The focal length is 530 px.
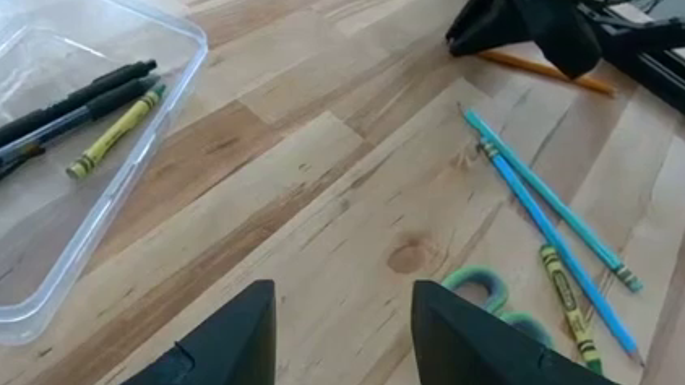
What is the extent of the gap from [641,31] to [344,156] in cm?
40.0

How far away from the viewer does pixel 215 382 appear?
0.06m

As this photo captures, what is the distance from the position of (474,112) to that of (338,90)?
12.0 cm

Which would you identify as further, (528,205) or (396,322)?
(528,205)

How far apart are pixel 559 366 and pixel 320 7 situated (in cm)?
43.1

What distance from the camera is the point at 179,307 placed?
0.25 m

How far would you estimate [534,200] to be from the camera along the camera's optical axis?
0.40 m

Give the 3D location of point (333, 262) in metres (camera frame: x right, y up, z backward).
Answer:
(-0.006, -0.040, -0.301)

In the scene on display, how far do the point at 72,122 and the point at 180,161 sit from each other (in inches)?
2.48

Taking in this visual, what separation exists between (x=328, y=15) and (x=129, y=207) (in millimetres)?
260

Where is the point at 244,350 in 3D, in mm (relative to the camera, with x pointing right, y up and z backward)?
(-14, -22, -73)

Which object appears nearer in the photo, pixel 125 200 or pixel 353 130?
pixel 125 200

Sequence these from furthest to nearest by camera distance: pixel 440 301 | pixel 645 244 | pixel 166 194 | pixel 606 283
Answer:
pixel 645 244, pixel 606 283, pixel 166 194, pixel 440 301

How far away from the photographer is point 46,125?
0.28m

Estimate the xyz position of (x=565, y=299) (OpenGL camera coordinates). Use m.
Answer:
(0.142, -0.069, -0.344)

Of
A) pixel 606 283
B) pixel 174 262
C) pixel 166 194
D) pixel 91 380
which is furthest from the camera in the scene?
pixel 606 283

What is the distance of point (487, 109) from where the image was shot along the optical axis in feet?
1.49

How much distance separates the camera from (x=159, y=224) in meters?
0.27

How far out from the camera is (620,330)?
344 millimetres

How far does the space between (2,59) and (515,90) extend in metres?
0.40

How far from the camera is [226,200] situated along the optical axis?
0.981 feet

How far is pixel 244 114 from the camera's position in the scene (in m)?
0.35

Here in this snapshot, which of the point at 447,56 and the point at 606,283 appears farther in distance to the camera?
the point at 447,56
